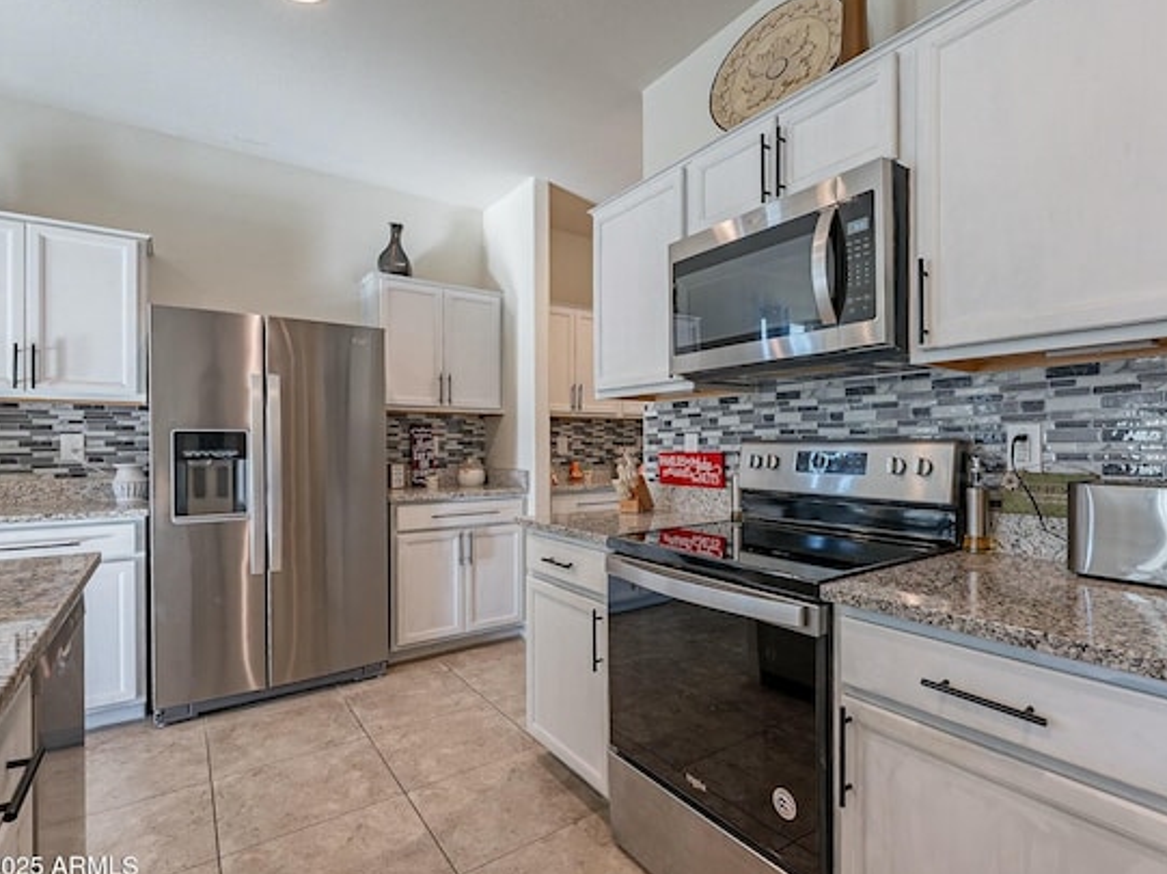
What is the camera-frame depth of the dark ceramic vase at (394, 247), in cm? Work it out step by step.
Edges: (394, 222), (394, 274)
Physical size across the line of sight ≈ 29.8 cm
Apparent size = 274 - 222 = 52 px
Focal length ≈ 630 px
Distance = focal length × physical size / apparent size = 630 × 29.8 / 52 = 361.0 cm
